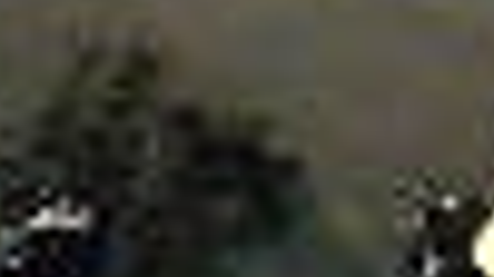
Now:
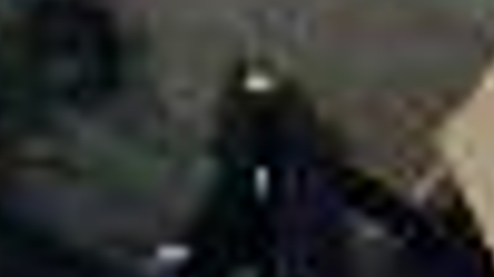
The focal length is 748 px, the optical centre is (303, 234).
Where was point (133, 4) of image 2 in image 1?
[285, 140]
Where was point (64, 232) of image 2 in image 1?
out of view
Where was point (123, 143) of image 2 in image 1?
out of view
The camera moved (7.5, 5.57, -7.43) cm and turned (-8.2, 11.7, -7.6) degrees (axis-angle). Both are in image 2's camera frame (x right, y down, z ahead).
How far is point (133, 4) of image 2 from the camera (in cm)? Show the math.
Match in image 1: (285, 140)
Lens distortion: too large to triangulate
Estimated depth ~ 214.6 cm
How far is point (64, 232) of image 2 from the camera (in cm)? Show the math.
Match in image 1: out of view, so can't triangulate
Estimated depth ~ 267.3 cm
